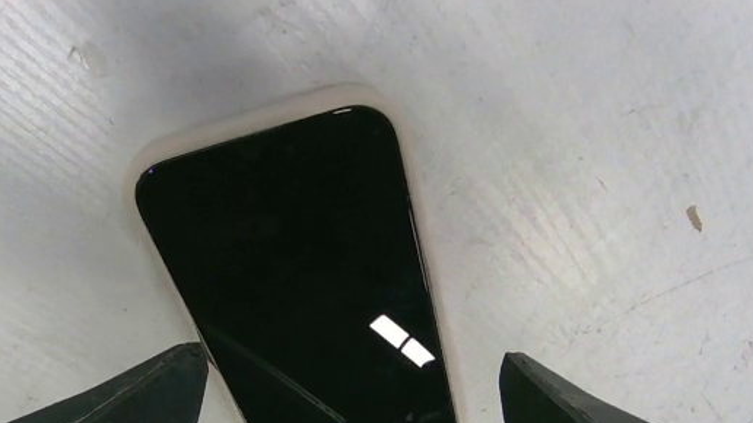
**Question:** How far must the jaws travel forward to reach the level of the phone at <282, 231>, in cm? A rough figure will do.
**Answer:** 4 cm

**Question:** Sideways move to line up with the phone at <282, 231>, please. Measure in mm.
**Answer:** 20 mm left

